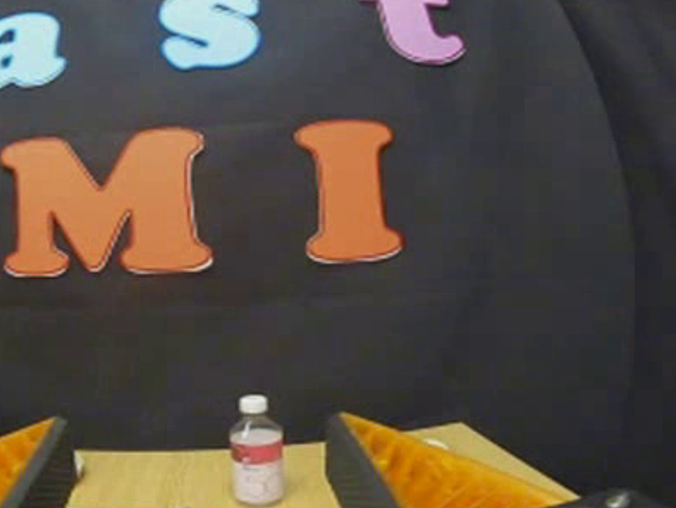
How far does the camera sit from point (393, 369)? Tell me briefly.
Estimated at 35.3 inches.
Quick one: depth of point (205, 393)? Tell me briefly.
Looks like 32.9 inches.
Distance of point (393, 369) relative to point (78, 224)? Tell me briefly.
They're about 22.4 inches apart.
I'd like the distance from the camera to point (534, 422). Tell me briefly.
36.7 inches, roughly.
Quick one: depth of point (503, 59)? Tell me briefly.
It's roughly 37.7 inches from the lens.
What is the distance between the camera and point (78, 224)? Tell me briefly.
It's 31.9 inches away.
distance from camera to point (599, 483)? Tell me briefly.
Close to 37.3 inches.
